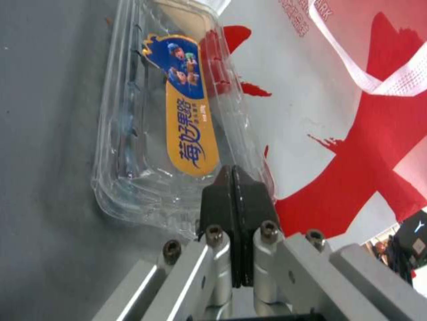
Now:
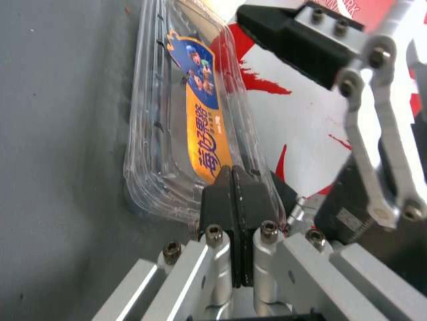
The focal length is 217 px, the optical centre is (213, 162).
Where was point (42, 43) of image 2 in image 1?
[17, 60]
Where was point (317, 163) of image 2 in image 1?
[297, 163]
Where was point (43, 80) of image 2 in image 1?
[17, 97]
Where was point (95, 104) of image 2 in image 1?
[72, 117]
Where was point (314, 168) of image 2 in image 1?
[295, 167]
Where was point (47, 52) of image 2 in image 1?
[22, 69]
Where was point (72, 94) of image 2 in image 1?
[47, 108]
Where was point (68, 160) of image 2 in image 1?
[42, 172]
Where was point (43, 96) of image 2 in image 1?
[17, 112]
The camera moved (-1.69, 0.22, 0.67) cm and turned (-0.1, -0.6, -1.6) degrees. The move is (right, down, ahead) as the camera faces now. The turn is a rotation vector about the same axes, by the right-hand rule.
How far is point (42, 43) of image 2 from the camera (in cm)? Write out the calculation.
Same point in image 1: (17, 60)
Lens distortion: small, but non-square pixels can throw off triangulation
Depth by eye ≈ 12.5 cm
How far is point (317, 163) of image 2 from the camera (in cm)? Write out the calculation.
Same point in image 1: (297, 163)
Lens distortion: small
Without the rotation = (297, 163) rotated by (0.1, 0.6, 1.6) degrees = (300, 165)
Disparity in x = 300 - 317 = -17 px
Pixels from centre = 300 - 213 = 87 px
Depth = (focal length * move right - pixels from centre * move ahead) / disparity = (217 * (-1.69) - 87 * 0.67) / (-17) = (-366.73 - 58.29) / (-17) = -425.02 / (-17) = 25.0 cm
